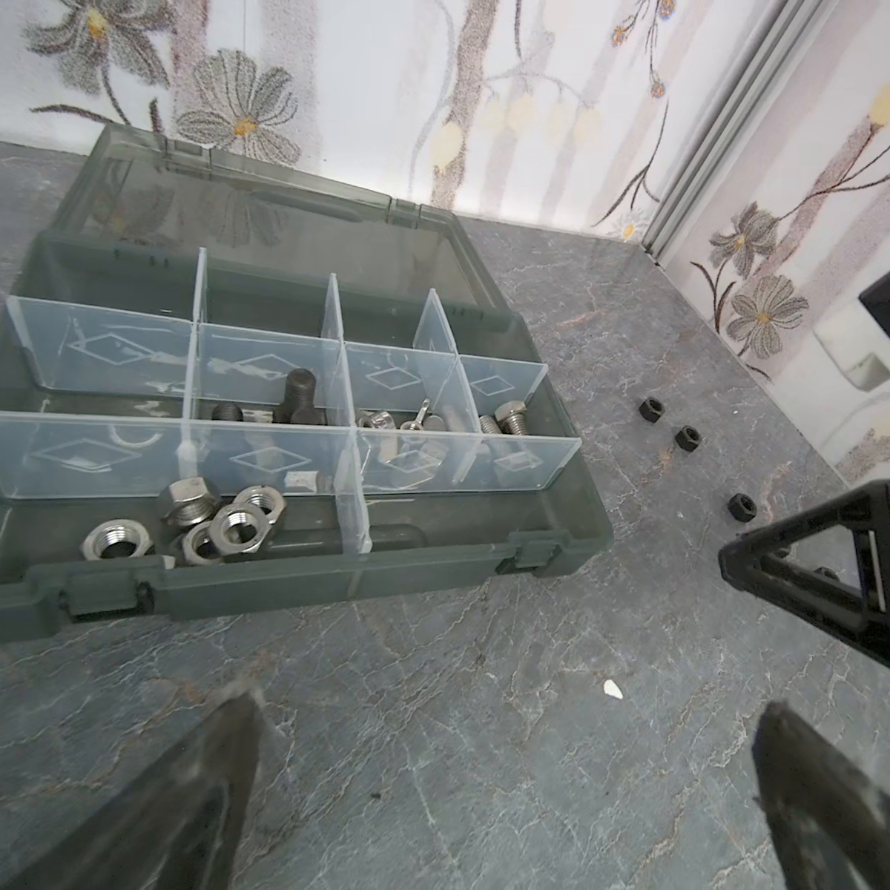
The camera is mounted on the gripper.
Question: Does the black screw at pixel (x=299, y=394) fail to be nearer the lens than the black nut at pixel (x=739, y=505)?
Answer: No

Question: If x-coordinates increased from the right edge toward the left edge, would the black nut at pixel (x=739, y=505) have a higher x-coordinate than the black screw at pixel (x=299, y=394)?
Answer: No

Question: If I drag the black nut at pixel (x=739, y=505) straight away from the black screw at pixel (x=299, y=394), which way does it move in the image, left or right?
Answer: Right

